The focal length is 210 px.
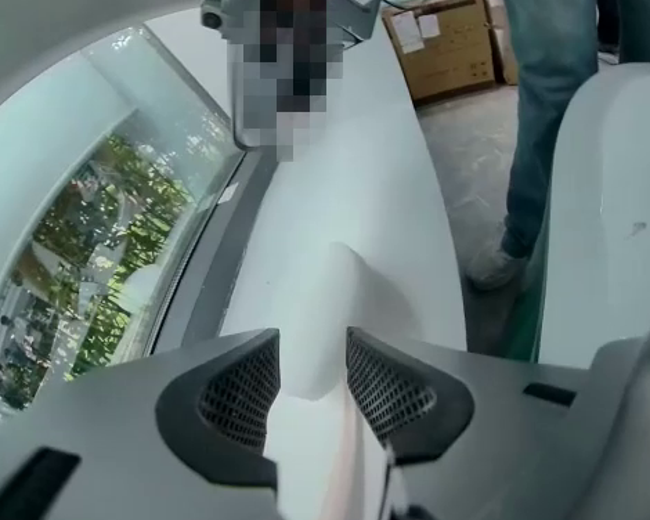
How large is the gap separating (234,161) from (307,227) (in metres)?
0.292

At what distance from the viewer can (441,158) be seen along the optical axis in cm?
73.0

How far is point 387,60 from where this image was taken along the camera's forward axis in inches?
10.78

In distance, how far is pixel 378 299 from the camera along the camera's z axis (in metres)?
0.199

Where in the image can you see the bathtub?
(647, 221)

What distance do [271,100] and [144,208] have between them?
0.458 meters

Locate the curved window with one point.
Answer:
(82,249)

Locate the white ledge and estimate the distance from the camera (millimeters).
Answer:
(412, 221), 217 millimeters

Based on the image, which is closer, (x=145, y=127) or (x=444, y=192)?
(x=145, y=127)

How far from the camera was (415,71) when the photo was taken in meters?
0.738

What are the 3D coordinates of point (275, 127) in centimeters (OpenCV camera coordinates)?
(-3.6, -9.6, 13.1)

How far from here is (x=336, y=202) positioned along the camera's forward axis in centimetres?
28.1

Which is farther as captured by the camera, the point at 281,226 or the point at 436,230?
the point at 281,226

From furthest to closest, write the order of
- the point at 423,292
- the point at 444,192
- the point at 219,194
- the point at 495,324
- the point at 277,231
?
the point at 444,192
the point at 495,324
the point at 219,194
the point at 277,231
the point at 423,292

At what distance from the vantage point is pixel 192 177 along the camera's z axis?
0.410 metres

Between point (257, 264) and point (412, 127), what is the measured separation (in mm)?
321

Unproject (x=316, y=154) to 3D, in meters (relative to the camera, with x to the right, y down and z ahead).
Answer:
(-0.016, -0.200, 0.362)

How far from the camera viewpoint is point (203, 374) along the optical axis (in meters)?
0.065

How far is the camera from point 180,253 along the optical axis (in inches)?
13.08

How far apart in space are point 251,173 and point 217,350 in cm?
34.1
